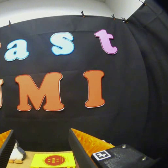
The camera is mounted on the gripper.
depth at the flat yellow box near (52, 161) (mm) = 460
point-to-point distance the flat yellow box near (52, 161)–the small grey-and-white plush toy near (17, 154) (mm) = 227
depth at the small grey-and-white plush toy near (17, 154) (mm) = 414
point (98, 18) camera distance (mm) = 892
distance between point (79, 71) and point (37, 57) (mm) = 344
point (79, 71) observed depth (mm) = 782
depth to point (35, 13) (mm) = 1099
